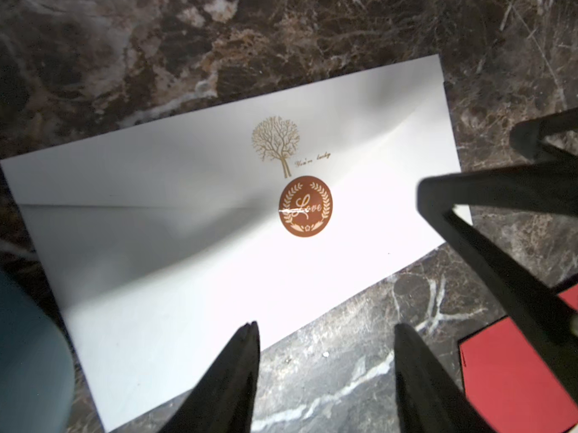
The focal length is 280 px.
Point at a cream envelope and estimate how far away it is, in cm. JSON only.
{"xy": [171, 254], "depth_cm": 12.6}
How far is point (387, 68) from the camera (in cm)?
16.8
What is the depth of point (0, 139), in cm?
10.4
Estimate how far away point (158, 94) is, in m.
0.124
